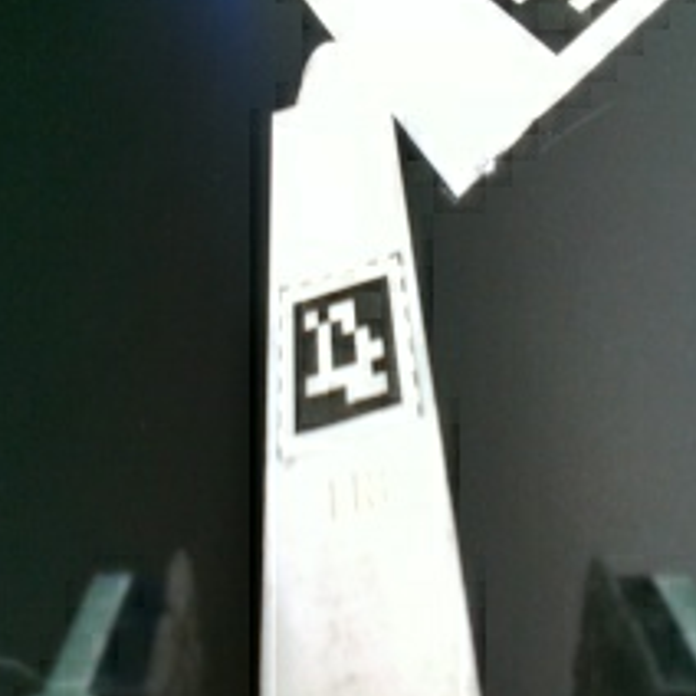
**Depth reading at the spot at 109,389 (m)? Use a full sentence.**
The spot at 109,389 lies at roughly 0.148 m from the camera.

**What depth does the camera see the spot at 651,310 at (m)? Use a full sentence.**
In this image, the depth of the spot at 651,310 is roughly 0.127 m.

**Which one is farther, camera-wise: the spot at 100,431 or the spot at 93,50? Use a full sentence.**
Ranking the spot at 100,431 and the spot at 93,50 by depth, the farther comes out as the spot at 93,50.

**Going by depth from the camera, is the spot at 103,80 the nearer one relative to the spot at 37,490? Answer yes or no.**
no

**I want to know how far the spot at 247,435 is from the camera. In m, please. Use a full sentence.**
The spot at 247,435 appears at a camera distance of 0.133 m.

